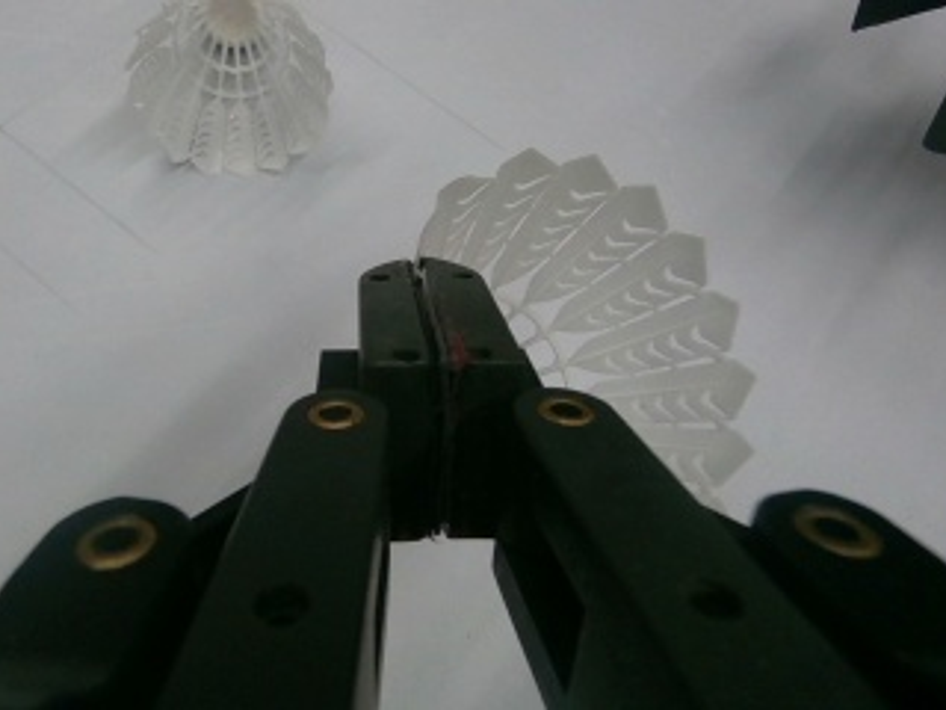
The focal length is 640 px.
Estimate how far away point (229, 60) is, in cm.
24.0
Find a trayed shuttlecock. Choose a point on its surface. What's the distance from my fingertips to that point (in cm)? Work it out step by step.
Where the fingertips would meet: at (410, 327), depth ≈ 10.8 cm
Trayed shuttlecock: at (232, 81), depth ≈ 23.8 cm
Forward = object depth - fingertip depth = 23.8 - 10.8 = 13.0 cm
Right of the fingertips ≈ -6.1 cm
Down from the fingertips ≈ -9.8 cm
Straight-line distance = sqrt(forward^2 + right^2 + down^2) = sqrt(13.0^2 + (-6.1)^2 + (-9.8)^2) = 17.4 cm
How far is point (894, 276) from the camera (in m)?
0.249
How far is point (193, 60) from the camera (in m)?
0.230
